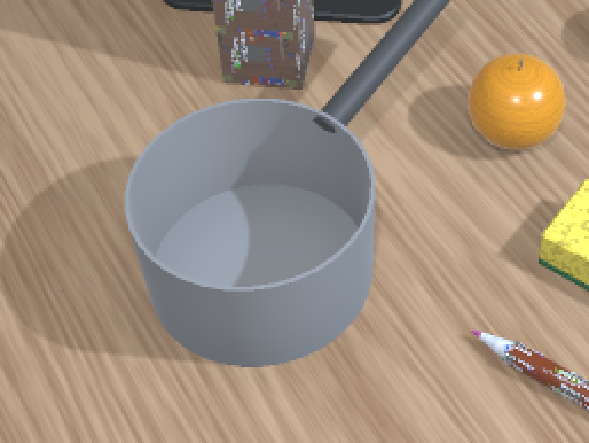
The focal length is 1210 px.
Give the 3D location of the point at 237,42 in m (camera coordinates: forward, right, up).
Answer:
(0.997, -0.047, 0.146)

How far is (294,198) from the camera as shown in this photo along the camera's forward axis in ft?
3.119

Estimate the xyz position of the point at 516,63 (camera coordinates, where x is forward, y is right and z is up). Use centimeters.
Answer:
(93.4, 17.3, 12.3)

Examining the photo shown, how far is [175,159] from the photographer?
902 millimetres

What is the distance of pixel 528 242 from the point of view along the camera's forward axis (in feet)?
3.003

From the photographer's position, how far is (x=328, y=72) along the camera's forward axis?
1040mm

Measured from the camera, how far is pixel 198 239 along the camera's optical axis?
0.932 m

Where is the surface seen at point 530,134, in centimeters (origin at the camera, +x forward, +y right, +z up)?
(93.0, 18.3, 6.7)

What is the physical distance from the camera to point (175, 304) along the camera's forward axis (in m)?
0.832

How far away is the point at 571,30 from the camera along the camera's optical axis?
1056mm

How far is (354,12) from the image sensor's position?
107.1 cm

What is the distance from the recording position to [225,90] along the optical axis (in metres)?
1.033
